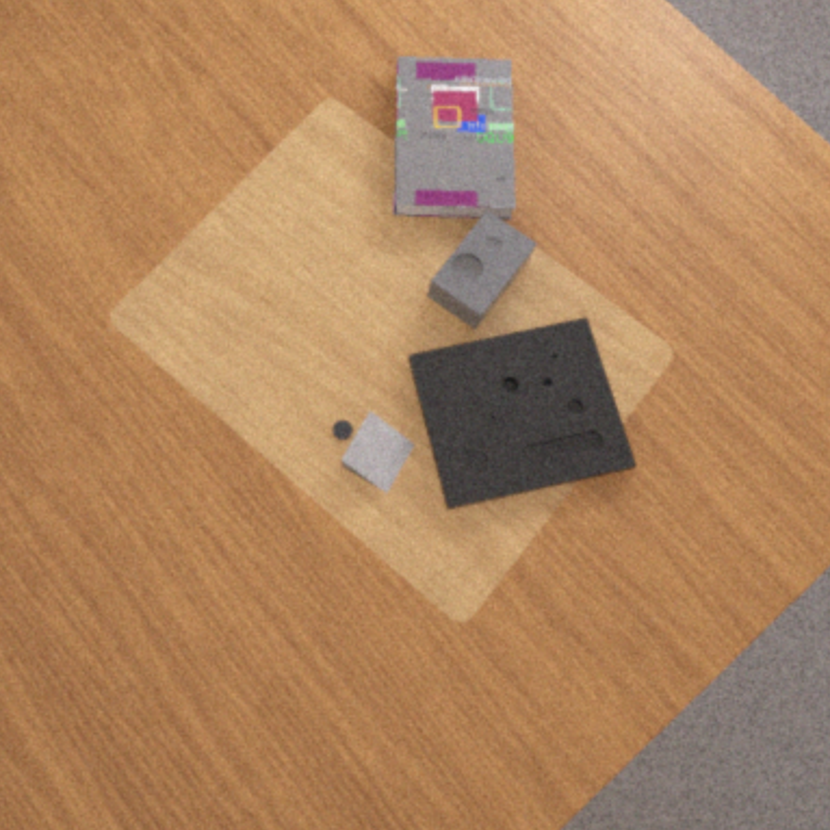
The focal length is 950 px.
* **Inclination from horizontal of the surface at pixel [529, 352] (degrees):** 0
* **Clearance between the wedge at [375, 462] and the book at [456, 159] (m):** 0.222
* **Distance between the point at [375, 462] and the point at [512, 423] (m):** 0.136
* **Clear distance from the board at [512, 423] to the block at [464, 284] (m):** 0.015
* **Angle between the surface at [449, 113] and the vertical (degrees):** 90
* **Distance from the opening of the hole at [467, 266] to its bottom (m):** 0.008
